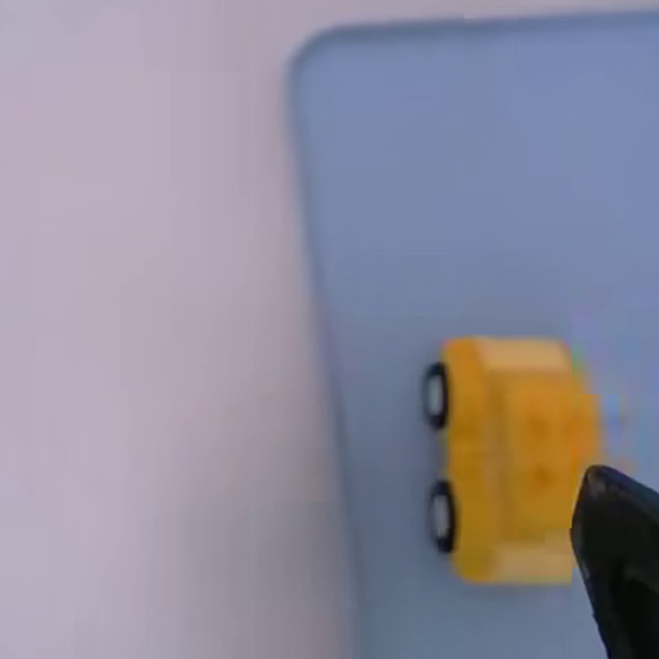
Estimate how much forward motion is left before the fingertips draw level with the yellow block vehicle. Answer in centimetres. -> about 12.0 cm
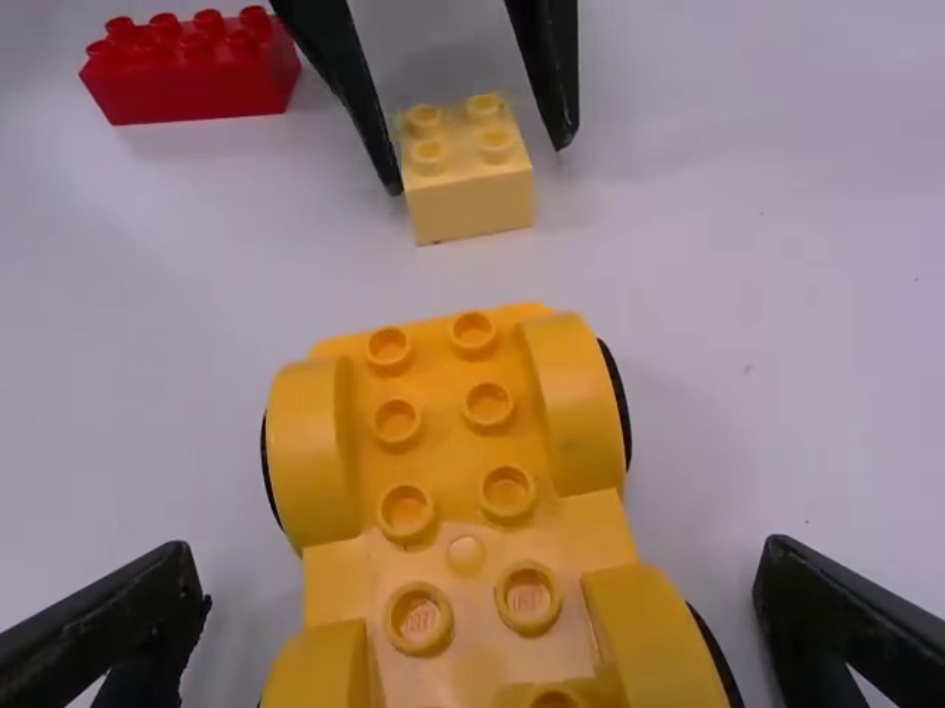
Estimate how much forward motion is left before the fingertips draw level with the block located at (464, 155). Answer in centimetres. -> about 8.2 cm
